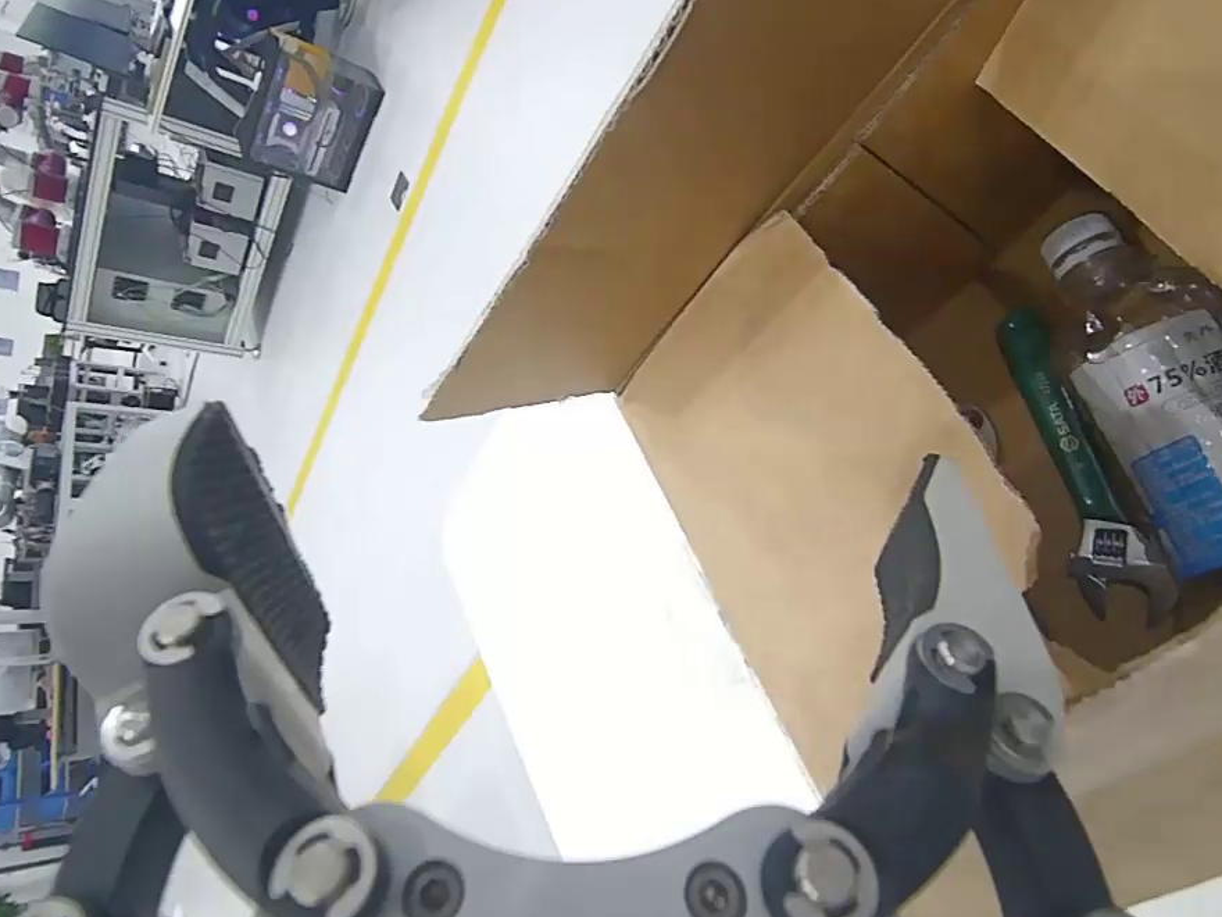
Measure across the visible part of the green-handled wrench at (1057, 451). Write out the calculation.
True size ≈ 13.4 cm
Endpoints: (996, 331), (1126, 584)
Size in pixels = √((1126 - 996)² + (584 - 331)²) = 284 px
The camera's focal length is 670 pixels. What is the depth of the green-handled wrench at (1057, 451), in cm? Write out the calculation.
Distance from the camera = focal length × true size / size in pixels = 670 × 13.4 / 284 = 31.6 cm
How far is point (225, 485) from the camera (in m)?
0.103
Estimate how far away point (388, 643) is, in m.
2.131
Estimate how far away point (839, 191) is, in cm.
26.7
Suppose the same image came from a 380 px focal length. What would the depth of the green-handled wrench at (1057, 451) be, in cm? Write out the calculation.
Distance from the camera = focal length × true size / size in pixels = 380 × 13.4 / 284 = 17.9 cm
